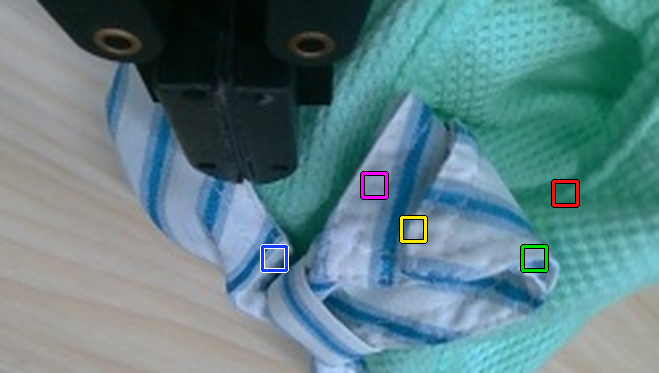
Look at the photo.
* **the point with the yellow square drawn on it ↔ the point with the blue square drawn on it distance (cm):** 3.4
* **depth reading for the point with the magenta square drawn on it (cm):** 10.3
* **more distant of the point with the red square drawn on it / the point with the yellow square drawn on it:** point with the red square drawn on it
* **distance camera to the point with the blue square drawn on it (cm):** 12.0
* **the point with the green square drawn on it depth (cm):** 10.6
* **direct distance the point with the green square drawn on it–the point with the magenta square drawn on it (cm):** 3.2
